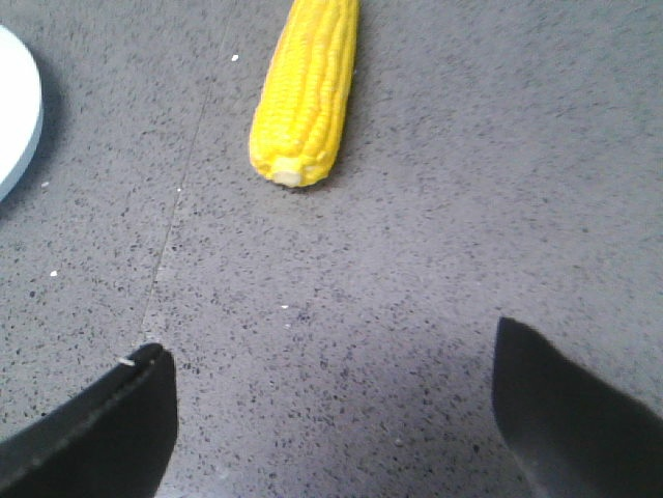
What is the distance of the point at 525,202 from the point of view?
302 mm

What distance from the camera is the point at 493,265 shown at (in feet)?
0.937

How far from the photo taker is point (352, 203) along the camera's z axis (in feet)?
0.986

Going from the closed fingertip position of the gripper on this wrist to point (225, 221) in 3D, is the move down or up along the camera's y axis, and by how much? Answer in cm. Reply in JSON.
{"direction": "up", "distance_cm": 4.1}

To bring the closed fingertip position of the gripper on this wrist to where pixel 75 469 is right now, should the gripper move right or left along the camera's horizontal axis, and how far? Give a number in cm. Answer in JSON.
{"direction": "left", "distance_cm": 3.9}

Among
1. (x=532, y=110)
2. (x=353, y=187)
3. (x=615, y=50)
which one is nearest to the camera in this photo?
(x=353, y=187)

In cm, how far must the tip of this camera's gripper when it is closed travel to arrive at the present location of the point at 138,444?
4.4

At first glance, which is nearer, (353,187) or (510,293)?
(510,293)

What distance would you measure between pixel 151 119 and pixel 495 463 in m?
0.275

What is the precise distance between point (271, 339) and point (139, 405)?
0.567 ft

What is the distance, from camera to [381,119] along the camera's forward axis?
0.326 m

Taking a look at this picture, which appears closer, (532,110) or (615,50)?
(532,110)

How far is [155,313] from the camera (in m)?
0.272

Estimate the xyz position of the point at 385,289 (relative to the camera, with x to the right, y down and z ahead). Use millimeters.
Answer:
(32, 29, 279)

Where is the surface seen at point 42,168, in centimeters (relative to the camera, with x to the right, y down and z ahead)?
(-17.0, -4.1, 30.7)

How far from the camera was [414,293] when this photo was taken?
0.278m

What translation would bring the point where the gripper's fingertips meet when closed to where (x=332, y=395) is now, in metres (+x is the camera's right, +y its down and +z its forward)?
(-0.001, 0.047, 0.139)

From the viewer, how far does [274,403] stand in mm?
254

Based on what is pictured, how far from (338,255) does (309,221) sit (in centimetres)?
2.7

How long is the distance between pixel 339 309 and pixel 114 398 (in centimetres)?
19.1

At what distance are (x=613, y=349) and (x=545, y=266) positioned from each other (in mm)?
53

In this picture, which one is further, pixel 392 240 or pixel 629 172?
pixel 629 172

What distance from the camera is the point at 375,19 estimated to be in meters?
0.363

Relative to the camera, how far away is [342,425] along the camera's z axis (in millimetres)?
250

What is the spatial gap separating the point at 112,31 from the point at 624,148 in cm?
34.5

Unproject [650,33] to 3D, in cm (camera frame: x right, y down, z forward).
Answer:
(22.6, -14.2, 36.0)

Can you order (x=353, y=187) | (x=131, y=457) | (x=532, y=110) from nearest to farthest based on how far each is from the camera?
(x=131, y=457) < (x=353, y=187) < (x=532, y=110)
